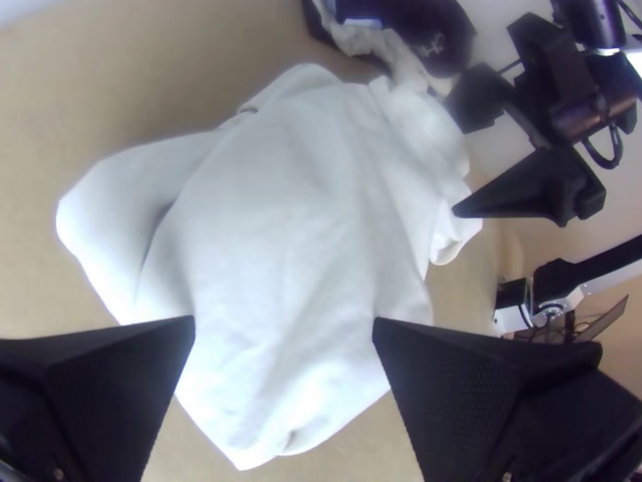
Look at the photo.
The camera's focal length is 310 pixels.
The point at column 303, row 46 vs the point at column 367, row 313: how much deeper into the scene is the first? Use centimetres. Just the number. Answer: 21.5
closest to cam between the white t-shirt @ column 287, row 215 and the point at column 342, row 37? Answer: white t-shirt @ column 287, row 215
does the point at column 420, row 452 exceed 20 cm in distance from the camera
(Y/N) Answer: N
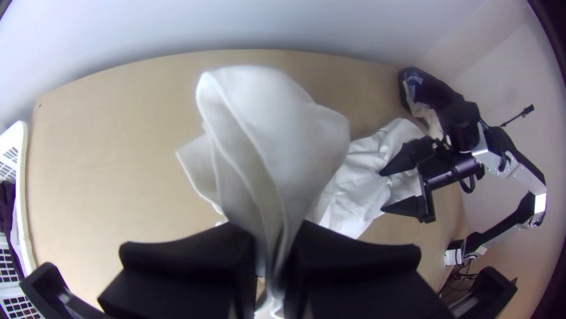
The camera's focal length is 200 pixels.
The point at column 340, row 77 vs the point at column 176, row 126: how much deeper into the scene is the first? Use centimetres. Just the number. Answer: 16.6
closest to cam between the point at column 398, row 13 and the point at column 125, row 135? Answer: point at column 125, row 135
does the point at column 222, row 51 exceed 80 cm in distance from the camera
(Y/N) Answer: N
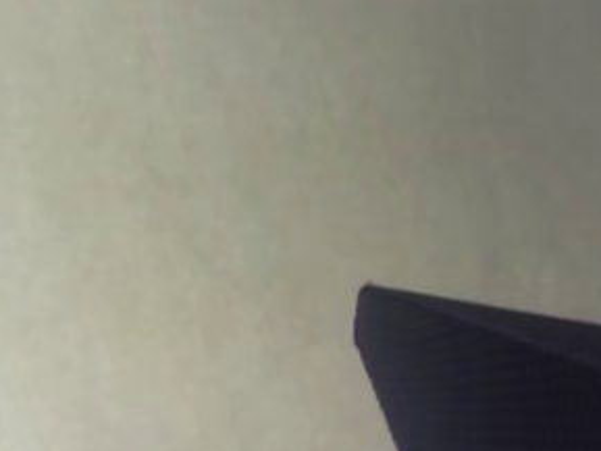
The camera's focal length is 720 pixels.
closest to cam between the point at column 107, row 391 and the point at column 489, row 109? Answer: point at column 107, row 391
does the point at column 269, row 437 exceed 17 cm in distance from the camera
(Y/N) Answer: Y
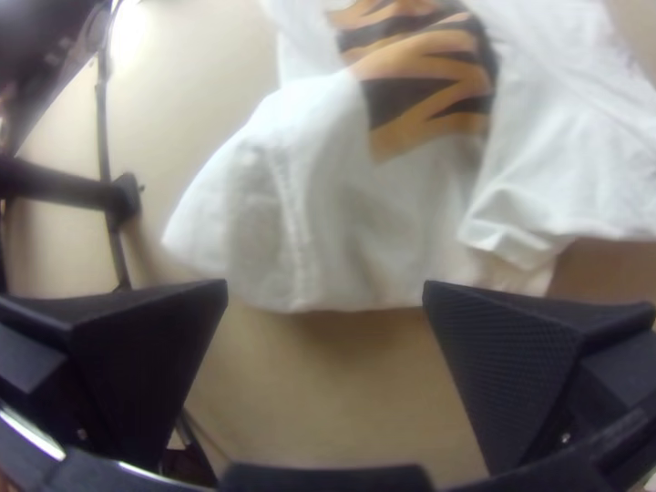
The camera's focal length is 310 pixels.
closest to cam between the point at column 357, row 31 and the point at column 474, row 165? Answer: point at column 474, row 165
does the t-shirt @ column 364, row 228 exceed 8.5 cm in distance from the camera
(Y/N) Answer: Y
